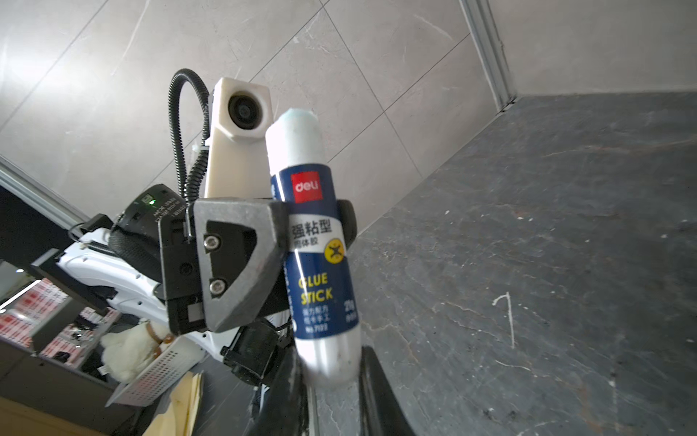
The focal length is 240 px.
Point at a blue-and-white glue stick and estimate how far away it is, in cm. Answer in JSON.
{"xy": [314, 272], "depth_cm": 8.3}
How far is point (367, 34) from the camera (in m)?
0.57
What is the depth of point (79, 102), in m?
0.53
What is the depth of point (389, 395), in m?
0.07
